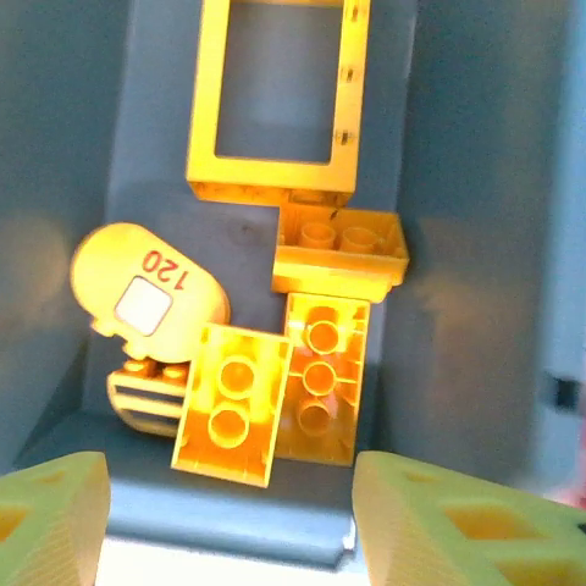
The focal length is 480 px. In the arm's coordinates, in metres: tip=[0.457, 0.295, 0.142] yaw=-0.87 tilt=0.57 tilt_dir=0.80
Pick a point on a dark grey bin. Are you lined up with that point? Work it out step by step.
Dark grey bin: pixel (1, 244)
Spot straight below the gripper: (241, 424)
Offset right in the image ≈ -0.066 m
Offset up in the image ≈ 0.054 m
Image right, in the arm's axes = (cos(yaw), sin(yaw)) = (cos(-0.87), sin(-0.87)) = (0.645, -0.764)
Image up, in the arm's axes = (-sin(yaw), cos(yaw)) = (0.764, 0.645)
Move = offset right × image right + offset up × image up = -0.066 × (0.645, -0.764) + 0.054 × (0.764, 0.645) = (-0.001, 0.085) m
Goal = tip + move = (0.457, 0.295) + (-0.001, 0.085) = (0.456, 0.380) m
Length of the move = √((-0.001)² + 0.085²) = 0.085 m
Lined up (within 0.02 m)? 0.085 ≥ 0.02, so no
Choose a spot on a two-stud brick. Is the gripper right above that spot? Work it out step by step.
Two-stud brick: pixel (233, 403)
Spot straight below the gripper: (241, 424)
Offset right in the image ≈ -0.003 m
Offset up in the image ≈ 0.006 m
Image right, in the arm's axes = (cos(yaw), sin(yaw)) = (cos(-0.87), sin(-0.87)) = (0.645, -0.764)
Image up, in the arm's axes = (-sin(yaw), cos(yaw)) = (0.764, 0.645)
Move = offset right × image right + offset up × image up = -0.003 × (0.645, -0.764) + 0.006 × (0.764, 0.645) = (0.003, 0.006) m
Goal = tip + move = (0.457, 0.295) + (0.003, 0.006) = (0.460, 0.301) m
Length of the move = √(0.003² + 0.006²) = 0.007 m
Lined up (within 0.02 m)? 0.007 < 0.02, so yes
